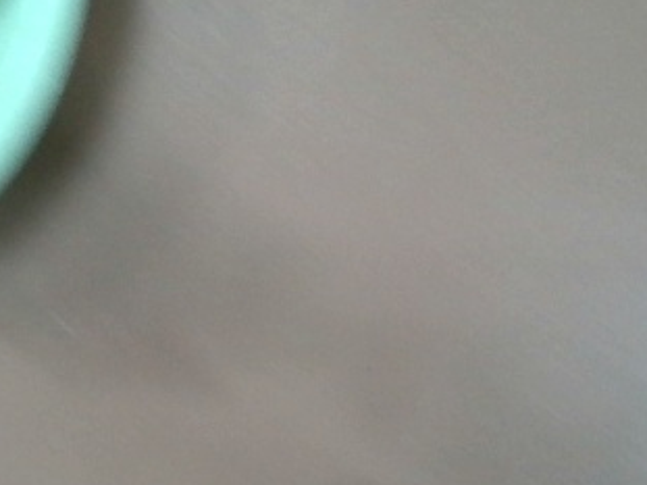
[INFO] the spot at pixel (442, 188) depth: 22.2 centimeters
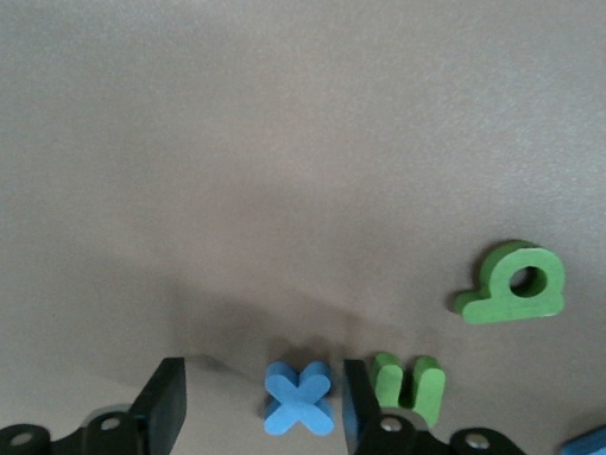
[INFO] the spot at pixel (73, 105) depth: 13.7 centimeters
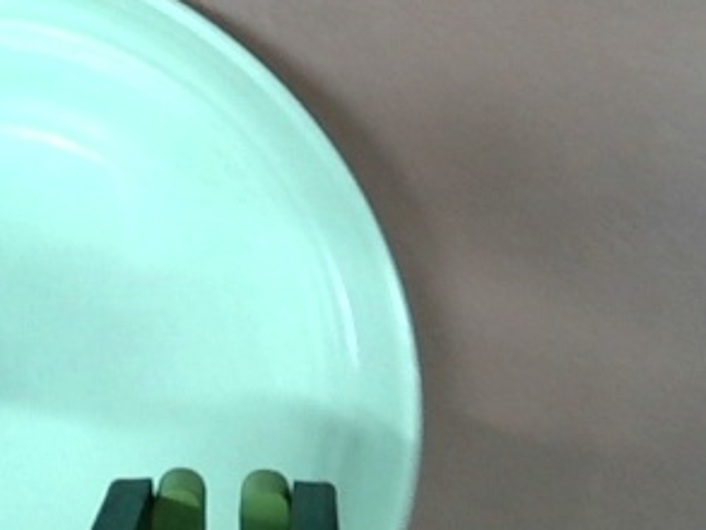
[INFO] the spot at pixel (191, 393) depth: 21.5 centimeters
